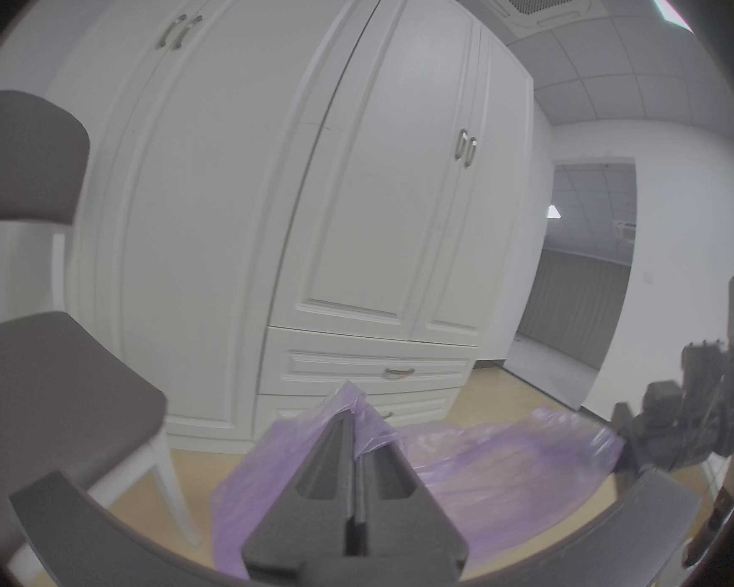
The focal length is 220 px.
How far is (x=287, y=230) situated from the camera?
0.41 metres

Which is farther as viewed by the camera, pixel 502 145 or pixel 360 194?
pixel 502 145

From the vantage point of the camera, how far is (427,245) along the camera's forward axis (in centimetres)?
57.7

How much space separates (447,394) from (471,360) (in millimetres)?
171

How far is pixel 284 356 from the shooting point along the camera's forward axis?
0.47 metres

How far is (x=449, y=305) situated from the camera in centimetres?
67.6

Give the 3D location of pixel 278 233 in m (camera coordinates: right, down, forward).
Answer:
(-0.175, -0.122, 0.405)

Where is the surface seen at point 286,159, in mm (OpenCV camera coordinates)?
(-156, -266, 373)

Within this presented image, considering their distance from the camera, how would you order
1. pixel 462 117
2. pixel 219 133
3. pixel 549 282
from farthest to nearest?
pixel 549 282
pixel 462 117
pixel 219 133

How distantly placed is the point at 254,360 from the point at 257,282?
0.18 m

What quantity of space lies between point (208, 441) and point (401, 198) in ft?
2.75

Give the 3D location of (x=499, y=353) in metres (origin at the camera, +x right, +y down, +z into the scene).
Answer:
(1.400, 0.616, 2.033)

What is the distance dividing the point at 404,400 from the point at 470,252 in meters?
0.54

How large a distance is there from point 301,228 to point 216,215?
0.17 m

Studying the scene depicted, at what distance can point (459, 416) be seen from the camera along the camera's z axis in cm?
105.1

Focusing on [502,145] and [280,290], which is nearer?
[280,290]

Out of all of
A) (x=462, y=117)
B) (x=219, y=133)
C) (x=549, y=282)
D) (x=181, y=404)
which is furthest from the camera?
(x=549, y=282)

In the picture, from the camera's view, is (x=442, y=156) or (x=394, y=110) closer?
(x=394, y=110)

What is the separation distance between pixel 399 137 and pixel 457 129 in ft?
0.73

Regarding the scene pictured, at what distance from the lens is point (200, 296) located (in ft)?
1.19

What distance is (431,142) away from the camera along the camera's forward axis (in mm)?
502

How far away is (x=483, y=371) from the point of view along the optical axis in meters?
1.90

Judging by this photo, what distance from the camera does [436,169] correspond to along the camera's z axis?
0.53 meters
